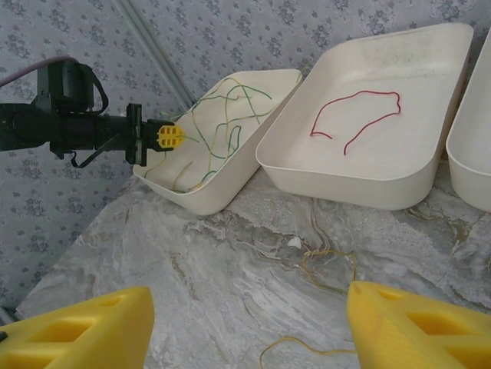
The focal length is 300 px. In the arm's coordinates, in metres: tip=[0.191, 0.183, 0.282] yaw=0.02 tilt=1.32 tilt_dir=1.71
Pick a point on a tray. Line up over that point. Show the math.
Tray: pixel (386, 171)
Going straight down, the gripper lands: below the image
Error right in the image ≈ 0.108 m
Error up in the image ≈ 0.297 m
Image right, in the arm's axes = (cos(yaw), sin(yaw)) = (cos(0.02), sin(0.02)) = (1.000, 0.020)
Image up, in the arm's axes = (-sin(yaw), cos(yaw)) = (-0.020, 1.000)
Move = error right × image right + error up × image up = 0.108 × (1.000, 0.020) + 0.297 × (-0.020, 1.000) = (0.102, 0.299) m
Goal = tip + move = (0.191, 0.183) + (0.102, 0.299) = (0.293, 0.482) m
Distance to move = √(0.102² + 0.299²) = 0.316 m
Lined up before the move (within 0.02 m)? 0.316 ≥ 0.02, so no
